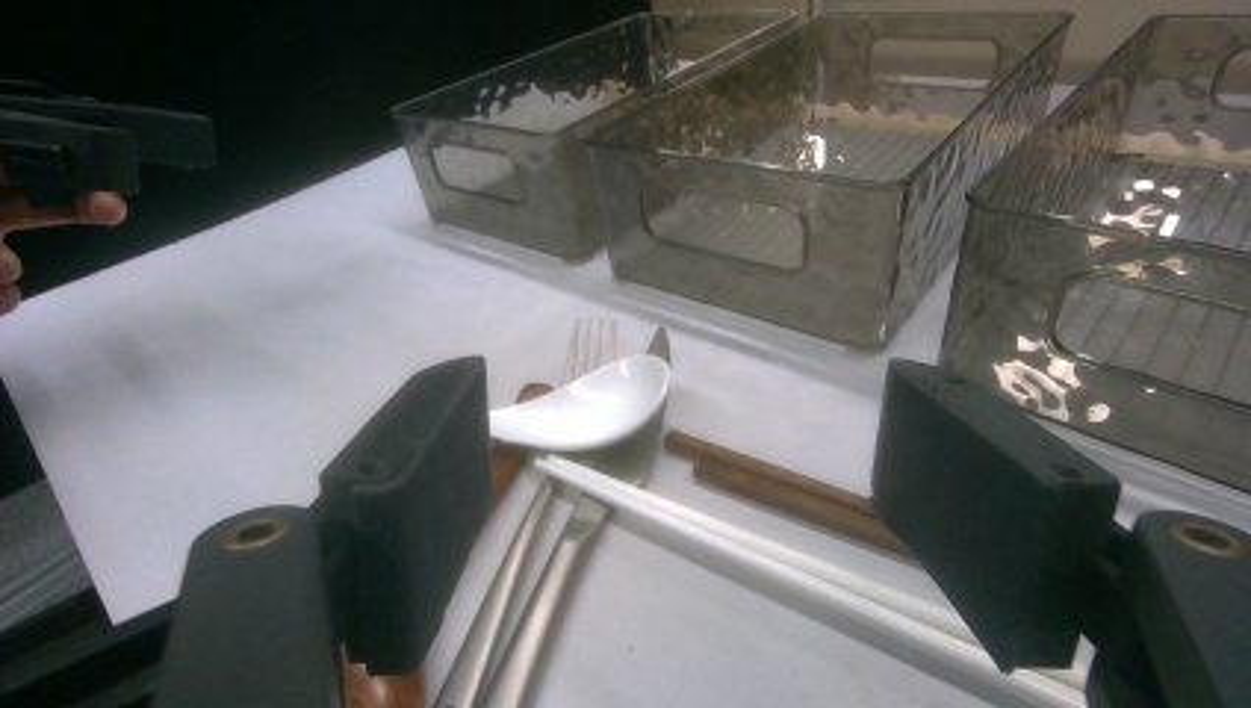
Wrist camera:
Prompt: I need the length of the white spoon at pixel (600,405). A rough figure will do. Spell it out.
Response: sixty-five millimetres

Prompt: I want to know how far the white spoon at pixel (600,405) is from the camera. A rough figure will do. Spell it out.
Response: two hundred forty-three millimetres

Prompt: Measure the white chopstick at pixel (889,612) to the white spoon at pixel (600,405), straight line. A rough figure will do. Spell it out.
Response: one hundred eighteen millimetres

